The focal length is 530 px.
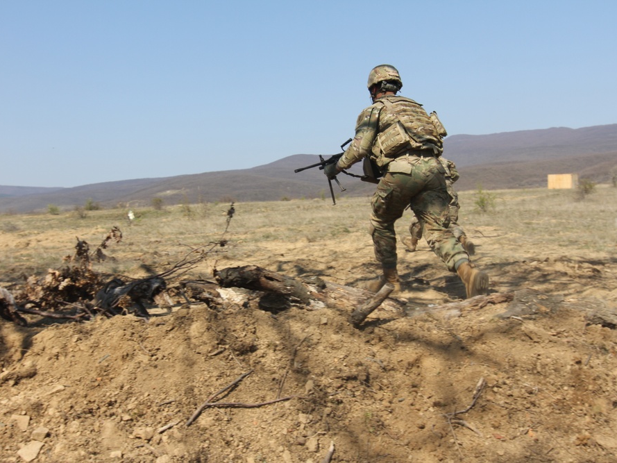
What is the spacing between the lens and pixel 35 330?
10.8 feet

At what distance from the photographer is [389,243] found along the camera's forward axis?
4.70 m

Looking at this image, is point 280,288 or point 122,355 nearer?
point 122,355

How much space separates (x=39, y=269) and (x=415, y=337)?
551 centimetres

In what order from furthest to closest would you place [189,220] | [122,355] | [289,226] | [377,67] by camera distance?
[189,220]
[289,226]
[377,67]
[122,355]

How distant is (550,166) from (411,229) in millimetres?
67634

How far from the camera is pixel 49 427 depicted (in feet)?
7.99

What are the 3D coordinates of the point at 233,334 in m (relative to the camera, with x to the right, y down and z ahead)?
(-0.44, 0.61, 3.11)

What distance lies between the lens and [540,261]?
6.05 metres

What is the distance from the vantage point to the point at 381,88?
474 cm

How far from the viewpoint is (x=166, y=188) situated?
76.2 metres

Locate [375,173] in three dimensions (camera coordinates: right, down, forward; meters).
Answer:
(0.60, -0.53, 4.79)

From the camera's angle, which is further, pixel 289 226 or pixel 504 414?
pixel 289 226

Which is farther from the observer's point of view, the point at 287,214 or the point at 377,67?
the point at 287,214

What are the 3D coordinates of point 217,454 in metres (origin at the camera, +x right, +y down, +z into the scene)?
(-0.40, 0.99, 2.33)

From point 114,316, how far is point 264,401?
1302 mm

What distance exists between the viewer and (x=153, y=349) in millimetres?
2974

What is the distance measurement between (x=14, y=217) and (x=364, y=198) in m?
16.6

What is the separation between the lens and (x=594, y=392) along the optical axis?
2799mm

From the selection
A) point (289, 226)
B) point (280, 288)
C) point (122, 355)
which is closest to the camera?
point (122, 355)

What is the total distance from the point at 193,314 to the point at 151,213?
1805 cm

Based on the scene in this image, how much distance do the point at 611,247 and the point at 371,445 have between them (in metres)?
6.26

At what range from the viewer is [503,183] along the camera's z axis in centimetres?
5854
